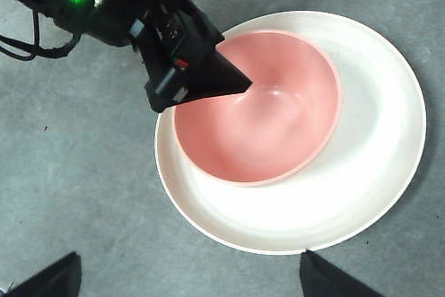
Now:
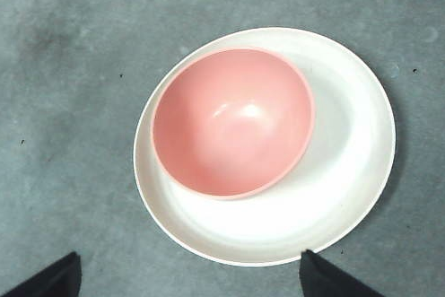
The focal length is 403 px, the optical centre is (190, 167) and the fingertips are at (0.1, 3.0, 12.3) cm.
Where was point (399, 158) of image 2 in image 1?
[430, 145]
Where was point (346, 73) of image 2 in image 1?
[376, 58]
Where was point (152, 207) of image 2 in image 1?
[174, 194]
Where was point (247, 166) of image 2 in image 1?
[269, 152]
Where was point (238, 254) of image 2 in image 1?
[259, 242]
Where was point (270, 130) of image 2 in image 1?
[295, 116]
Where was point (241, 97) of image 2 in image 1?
[266, 82]
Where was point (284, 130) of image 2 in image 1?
[310, 117]
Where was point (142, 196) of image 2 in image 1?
[163, 183]
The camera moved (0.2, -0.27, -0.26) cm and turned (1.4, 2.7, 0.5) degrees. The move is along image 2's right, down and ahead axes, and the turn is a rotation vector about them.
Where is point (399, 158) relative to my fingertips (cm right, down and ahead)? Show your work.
Match in image 1: (430, 145)
Lens distortion: small
With the camera's turn undone = (430, 145) rotated by (-1.4, -2.7, -0.5) degrees = (405, 153)
Parallax in x = 405 - 399 = 6 px, too small to triangulate
Estimated depth ≈ 30.3 cm
Right of the camera = (x - centre x) * depth / focal length = (399 - 190) * 30.3 / 403 = 15.7 cm
Down from the camera = (y - centre y) * depth / focal length = (158 - 167) * 30.3 / 403 = -0.7 cm
Offset = (right, down, depth) - fingertips = (15.7, -0.7, 30.3) - (0.1, 3.0, 12.3) = (15.6, -3.7, 18.0) cm
Between the fingers? no
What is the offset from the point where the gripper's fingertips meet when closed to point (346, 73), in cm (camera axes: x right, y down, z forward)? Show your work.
Match in image 1: (376, 58)
Lens distortion: small
With the camera's turn undone = (376, 58) rotated by (-1.4, -2.7, -0.5) degrees = (351, 69)
Parallax in x = 351 - 346 = 5 px, too small to triangulate
Estimated depth ≈ 32.2 cm
Right of the camera = (x - centre x) * depth / focal length = (346 - 190) * 32.2 / 403 = 12.5 cm
Down from the camera = (y - centre y) * depth / focal length = (73 - 167) * 32.2 / 403 = -7.5 cm
Offset = (right, down, depth) - fingertips = (12.5, -7.5, 32.2) - (0.1, 3.0, 12.3) = (12.4, -10.5, 19.9) cm
Between the fingers? no
